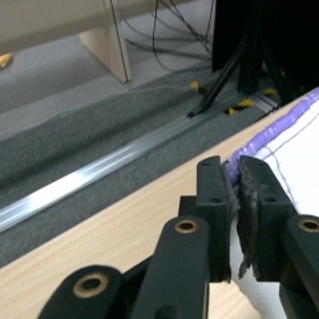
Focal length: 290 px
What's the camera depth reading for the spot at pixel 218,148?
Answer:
41 cm.
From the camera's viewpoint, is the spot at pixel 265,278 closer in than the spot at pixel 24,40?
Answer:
Yes.
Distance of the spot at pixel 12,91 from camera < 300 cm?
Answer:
Yes.
